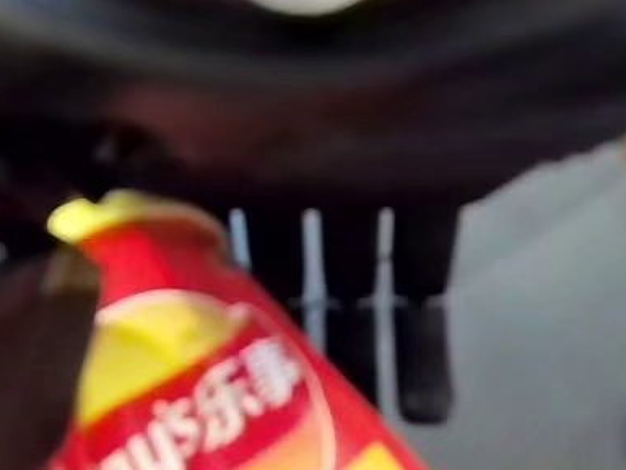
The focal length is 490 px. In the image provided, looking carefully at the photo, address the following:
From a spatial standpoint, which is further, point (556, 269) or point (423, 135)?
point (556, 269)

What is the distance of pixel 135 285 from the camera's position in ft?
0.338

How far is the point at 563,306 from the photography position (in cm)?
26.7

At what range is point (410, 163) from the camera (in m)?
0.067

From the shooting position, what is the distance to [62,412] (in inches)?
3.58

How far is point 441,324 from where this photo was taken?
13.7 cm

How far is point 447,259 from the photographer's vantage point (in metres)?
0.133

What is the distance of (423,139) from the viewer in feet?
0.207

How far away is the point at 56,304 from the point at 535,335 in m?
0.253

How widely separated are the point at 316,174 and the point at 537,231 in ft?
0.810

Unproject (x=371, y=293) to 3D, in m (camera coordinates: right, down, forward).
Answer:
(0.018, 0.019, 0.153)

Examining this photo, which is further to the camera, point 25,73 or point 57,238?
point 57,238

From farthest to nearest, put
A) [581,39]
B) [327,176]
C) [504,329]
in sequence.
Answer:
[504,329]
[327,176]
[581,39]

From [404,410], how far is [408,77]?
3.88 inches

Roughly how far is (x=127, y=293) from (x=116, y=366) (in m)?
0.015

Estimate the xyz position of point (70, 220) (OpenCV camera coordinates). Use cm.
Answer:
(-5.4, -0.3, 11.5)

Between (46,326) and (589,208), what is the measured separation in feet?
0.928

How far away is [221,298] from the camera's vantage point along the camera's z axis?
0.105 m

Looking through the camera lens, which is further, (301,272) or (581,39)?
(301,272)

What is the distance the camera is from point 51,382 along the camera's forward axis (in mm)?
87

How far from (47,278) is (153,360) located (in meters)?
0.026

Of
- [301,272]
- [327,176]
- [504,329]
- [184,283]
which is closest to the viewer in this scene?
[327,176]

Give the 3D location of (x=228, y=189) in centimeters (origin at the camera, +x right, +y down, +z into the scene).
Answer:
(-1.3, -0.7, 7.8)
